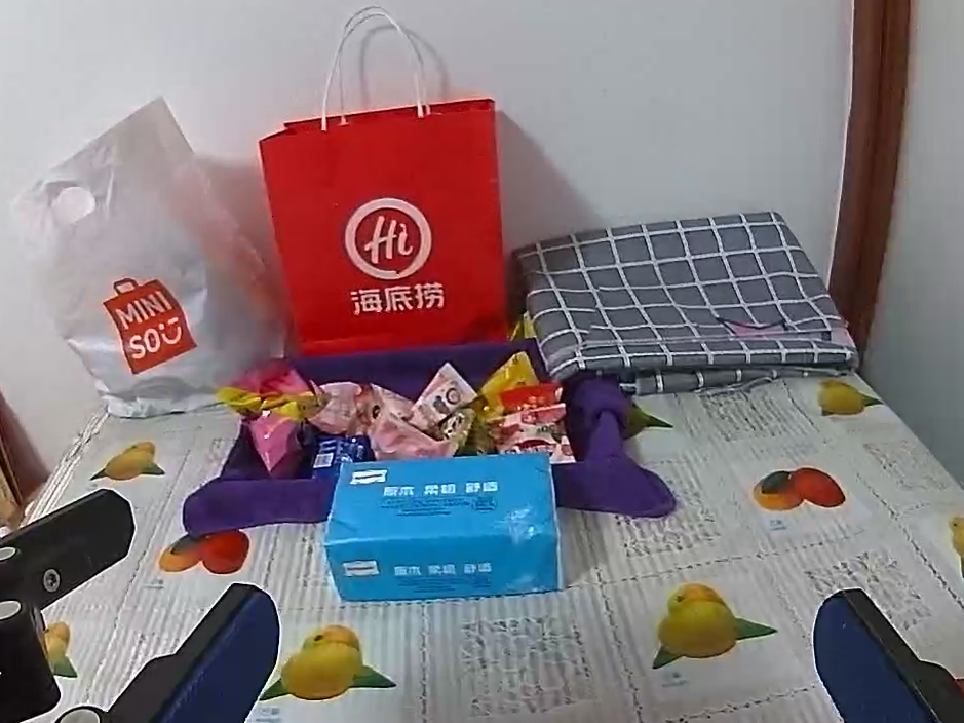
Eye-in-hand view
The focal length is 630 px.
Query: If you rescaled a life-size picture of the red paper bag at 389,199 to the real size of the blue tissue pack, would it get bigger?
Result: no
Query: If this photo were flipped top-to-bottom, on which side of centre would the white plastic shopping bag at 155,287 be: right or left?
Result: left
